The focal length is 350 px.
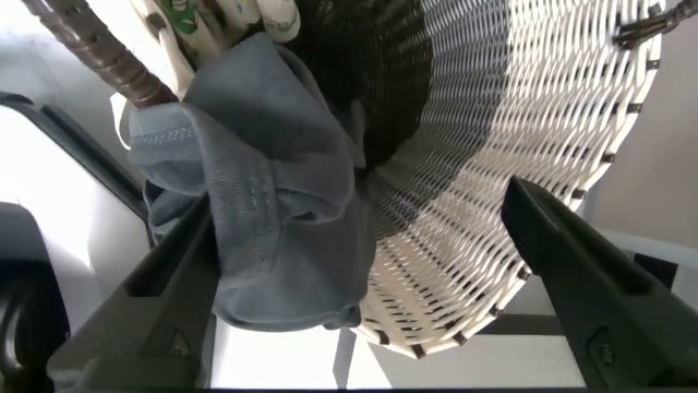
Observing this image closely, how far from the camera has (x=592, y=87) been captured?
0.262m

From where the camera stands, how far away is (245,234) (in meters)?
0.121

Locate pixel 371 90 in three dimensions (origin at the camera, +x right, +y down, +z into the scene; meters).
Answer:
(0.040, -0.171, 0.566)

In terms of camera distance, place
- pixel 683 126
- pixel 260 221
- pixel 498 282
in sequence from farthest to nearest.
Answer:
pixel 683 126 > pixel 498 282 > pixel 260 221

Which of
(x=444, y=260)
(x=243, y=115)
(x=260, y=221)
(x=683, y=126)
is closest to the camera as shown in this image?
(x=260, y=221)

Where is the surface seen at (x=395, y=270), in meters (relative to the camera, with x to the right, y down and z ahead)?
(0.046, 0.070, 0.334)

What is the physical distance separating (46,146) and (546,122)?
0.460 meters

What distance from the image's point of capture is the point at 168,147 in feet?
0.412

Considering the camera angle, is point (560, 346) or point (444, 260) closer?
point (444, 260)

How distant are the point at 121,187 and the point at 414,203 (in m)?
0.320

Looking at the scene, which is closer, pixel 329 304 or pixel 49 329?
pixel 329 304

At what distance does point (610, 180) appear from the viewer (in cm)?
78.5

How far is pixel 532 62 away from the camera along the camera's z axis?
322 mm

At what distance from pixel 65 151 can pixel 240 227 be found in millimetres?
330

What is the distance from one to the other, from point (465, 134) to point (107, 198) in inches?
15.39

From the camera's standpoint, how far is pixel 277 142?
14.7 cm

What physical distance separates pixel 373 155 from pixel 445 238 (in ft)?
0.818

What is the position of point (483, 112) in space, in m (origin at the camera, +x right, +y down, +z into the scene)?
(0.149, -0.090, 0.379)

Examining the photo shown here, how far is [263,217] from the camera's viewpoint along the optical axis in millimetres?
122

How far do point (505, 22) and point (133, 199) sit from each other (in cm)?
43.1

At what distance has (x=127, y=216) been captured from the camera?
1.223 ft

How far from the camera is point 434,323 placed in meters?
0.266

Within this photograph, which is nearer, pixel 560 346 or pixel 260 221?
pixel 260 221
